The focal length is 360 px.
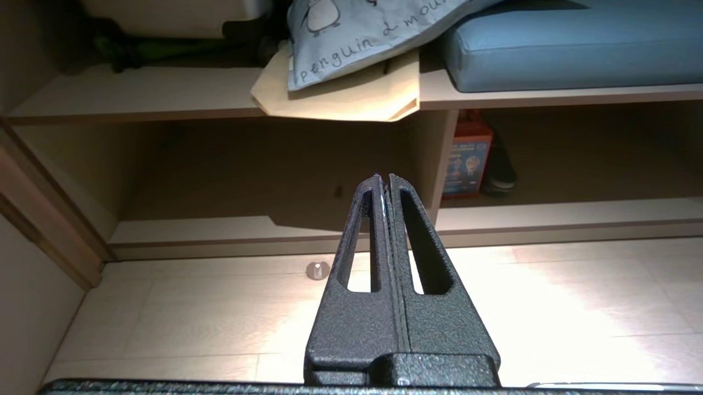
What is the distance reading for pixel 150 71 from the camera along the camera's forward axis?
738 millimetres

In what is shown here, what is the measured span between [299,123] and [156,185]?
1.546 feet

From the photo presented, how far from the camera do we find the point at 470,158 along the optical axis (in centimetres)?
85.6

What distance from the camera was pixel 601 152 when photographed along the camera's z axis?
105.3 centimetres

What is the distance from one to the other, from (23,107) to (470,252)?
3.222 ft

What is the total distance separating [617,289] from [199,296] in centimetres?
97.5

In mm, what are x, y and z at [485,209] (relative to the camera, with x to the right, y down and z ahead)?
(338, 25, 910)

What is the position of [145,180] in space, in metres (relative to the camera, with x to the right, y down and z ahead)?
(-0.593, -0.055, 1.026)

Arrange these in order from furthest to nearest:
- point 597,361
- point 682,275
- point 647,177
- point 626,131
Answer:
point 626,131, point 647,177, point 682,275, point 597,361

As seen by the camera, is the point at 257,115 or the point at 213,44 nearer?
the point at 257,115

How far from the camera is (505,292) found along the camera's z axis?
0.83 meters

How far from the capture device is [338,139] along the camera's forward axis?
1.14 meters

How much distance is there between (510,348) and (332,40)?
27.45 inches

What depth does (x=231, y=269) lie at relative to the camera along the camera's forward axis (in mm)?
897

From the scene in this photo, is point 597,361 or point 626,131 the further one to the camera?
point 626,131

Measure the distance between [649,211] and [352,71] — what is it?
81.8 cm

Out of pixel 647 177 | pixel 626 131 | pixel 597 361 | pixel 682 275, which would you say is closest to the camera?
pixel 597 361

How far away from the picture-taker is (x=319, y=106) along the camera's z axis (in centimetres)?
61.3

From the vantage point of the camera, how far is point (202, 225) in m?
0.90

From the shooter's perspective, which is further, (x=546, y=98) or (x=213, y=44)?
(x=213, y=44)

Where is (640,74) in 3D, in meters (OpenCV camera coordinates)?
(0.506, -0.219, 0.627)

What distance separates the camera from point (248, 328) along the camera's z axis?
0.79 meters

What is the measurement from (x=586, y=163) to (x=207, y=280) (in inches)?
42.36
